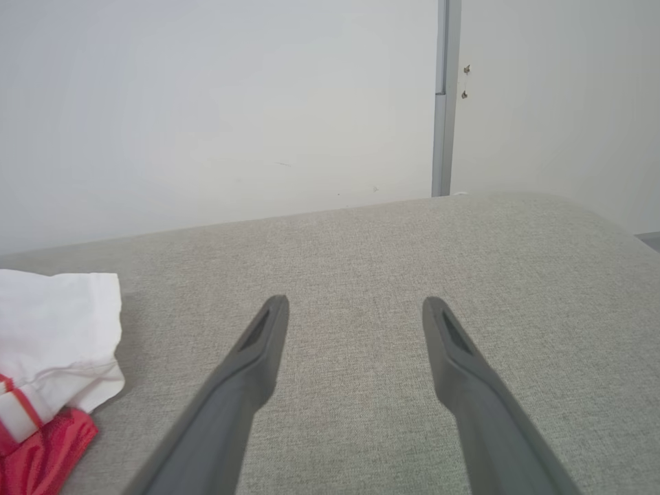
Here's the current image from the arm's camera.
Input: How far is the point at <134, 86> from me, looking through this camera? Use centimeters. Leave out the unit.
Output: 48.2
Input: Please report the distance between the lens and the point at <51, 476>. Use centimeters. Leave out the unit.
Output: 16.7
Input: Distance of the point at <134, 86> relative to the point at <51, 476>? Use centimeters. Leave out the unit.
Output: 47.9
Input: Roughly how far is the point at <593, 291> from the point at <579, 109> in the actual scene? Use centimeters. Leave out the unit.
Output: 53.0
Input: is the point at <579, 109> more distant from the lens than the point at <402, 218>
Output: yes
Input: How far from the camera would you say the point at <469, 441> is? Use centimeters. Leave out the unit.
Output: 6.8
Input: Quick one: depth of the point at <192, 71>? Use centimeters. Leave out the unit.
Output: 47.8
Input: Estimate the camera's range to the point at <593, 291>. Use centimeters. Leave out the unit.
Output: 24.5
